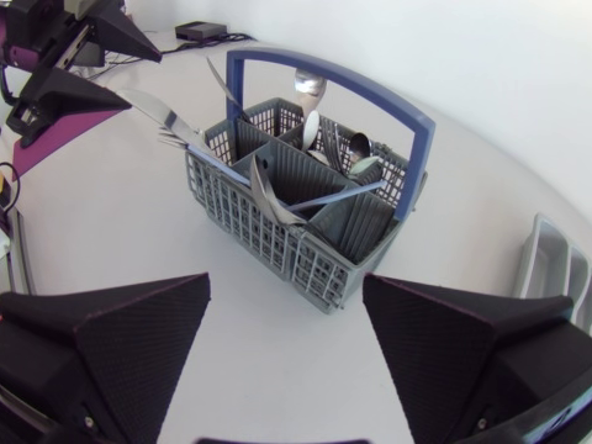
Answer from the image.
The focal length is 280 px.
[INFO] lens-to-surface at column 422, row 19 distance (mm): 494
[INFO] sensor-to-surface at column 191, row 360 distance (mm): 251
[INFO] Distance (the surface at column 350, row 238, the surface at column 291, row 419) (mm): 200
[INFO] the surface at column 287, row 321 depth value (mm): 288
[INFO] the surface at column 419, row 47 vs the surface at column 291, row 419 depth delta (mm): 327
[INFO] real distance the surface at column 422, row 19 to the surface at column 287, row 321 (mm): 702
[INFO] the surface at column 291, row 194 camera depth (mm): 312
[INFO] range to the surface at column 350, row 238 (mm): 299
